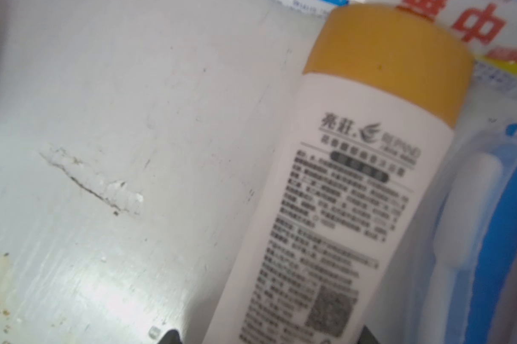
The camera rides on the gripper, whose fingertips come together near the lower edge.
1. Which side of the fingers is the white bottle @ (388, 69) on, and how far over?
3.0 cm right
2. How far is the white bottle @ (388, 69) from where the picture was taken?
6.3 cm
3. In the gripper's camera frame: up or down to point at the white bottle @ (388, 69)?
up
